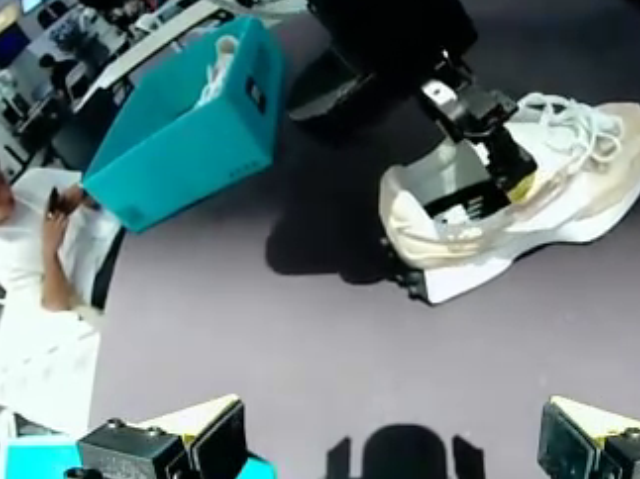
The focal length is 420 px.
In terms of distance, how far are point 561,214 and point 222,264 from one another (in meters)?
0.40

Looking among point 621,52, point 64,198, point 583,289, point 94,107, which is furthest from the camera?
point 94,107

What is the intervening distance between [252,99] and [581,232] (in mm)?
489

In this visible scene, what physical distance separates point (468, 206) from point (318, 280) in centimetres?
17.7

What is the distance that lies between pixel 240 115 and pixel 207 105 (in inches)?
2.06

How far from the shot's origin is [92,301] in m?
1.33

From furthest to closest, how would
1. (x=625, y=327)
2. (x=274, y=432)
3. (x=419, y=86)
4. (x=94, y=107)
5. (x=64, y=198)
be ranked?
(x=94, y=107)
(x=64, y=198)
(x=274, y=432)
(x=625, y=327)
(x=419, y=86)

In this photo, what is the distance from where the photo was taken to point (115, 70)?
2288 mm

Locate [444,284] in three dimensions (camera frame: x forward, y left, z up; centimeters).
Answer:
(34.6, -10.6, -3.8)

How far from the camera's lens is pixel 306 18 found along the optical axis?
0.98 m

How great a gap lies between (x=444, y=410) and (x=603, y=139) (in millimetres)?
257

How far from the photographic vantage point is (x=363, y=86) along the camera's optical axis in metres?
0.21

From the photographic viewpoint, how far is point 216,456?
0.09 meters

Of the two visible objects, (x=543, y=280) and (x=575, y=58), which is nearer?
(x=543, y=280)

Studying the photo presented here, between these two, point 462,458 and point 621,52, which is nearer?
point 462,458

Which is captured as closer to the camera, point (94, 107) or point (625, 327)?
point (625, 327)

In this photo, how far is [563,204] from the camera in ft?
0.97

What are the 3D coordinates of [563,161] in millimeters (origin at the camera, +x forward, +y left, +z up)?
(279, -185, 62)

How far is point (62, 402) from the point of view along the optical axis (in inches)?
54.53

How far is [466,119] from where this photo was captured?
0.697 feet

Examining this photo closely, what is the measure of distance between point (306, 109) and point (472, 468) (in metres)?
0.27

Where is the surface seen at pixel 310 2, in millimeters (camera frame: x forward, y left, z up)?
(198, 10, 125)

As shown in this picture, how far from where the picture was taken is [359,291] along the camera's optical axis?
0.41m
